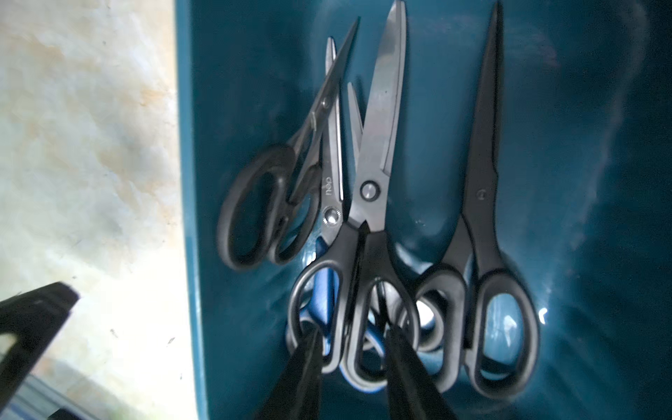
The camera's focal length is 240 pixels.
For alignment with the scissors at (276, 162), what lateral step should the arm take? 0.028 m to the left.
Quick check: fingertips to the scissors at (276, 162), along the approach axis, how far? Approx. 0.029 m.
